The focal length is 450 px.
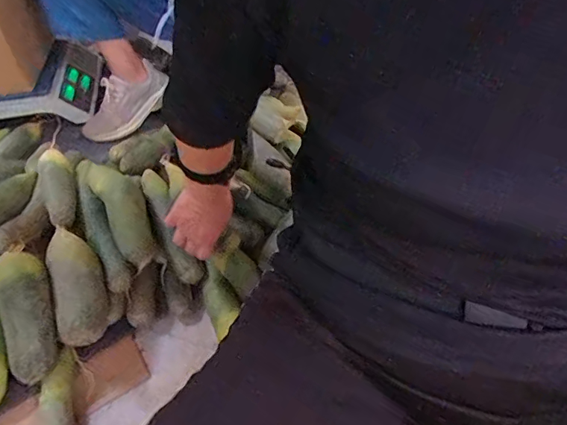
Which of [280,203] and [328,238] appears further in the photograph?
[280,203]

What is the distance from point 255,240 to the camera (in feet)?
2.513

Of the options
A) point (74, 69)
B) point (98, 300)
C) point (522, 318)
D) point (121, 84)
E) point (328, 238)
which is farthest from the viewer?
point (74, 69)

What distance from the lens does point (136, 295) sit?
75.6 cm

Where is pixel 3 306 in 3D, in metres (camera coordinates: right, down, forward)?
(-0.390, 0.130, 0.636)

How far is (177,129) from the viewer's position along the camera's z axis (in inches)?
17.15

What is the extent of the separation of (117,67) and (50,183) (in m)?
0.378

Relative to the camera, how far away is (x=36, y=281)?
26.59 inches

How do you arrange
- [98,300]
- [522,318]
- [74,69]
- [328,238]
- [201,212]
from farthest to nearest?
[74,69] > [98,300] > [201,212] > [328,238] > [522,318]

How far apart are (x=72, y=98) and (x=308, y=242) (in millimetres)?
1019

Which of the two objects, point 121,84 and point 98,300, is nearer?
point 98,300

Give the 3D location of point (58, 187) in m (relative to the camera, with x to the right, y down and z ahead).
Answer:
(-0.390, -0.043, 0.790)

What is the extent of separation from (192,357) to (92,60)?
34.80 inches

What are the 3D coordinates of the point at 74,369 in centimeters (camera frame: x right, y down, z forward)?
(-31.7, 23.8, 68.9)

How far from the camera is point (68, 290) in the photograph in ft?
2.222

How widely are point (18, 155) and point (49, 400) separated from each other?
630mm

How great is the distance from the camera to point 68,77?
3.798 feet

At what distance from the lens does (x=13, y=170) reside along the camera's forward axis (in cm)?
101.9

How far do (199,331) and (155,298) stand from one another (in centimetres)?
9.5

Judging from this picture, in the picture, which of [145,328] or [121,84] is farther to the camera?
[121,84]

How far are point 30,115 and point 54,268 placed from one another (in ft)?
1.988

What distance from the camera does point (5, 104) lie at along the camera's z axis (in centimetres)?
112.6

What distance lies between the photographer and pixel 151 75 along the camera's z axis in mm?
1093
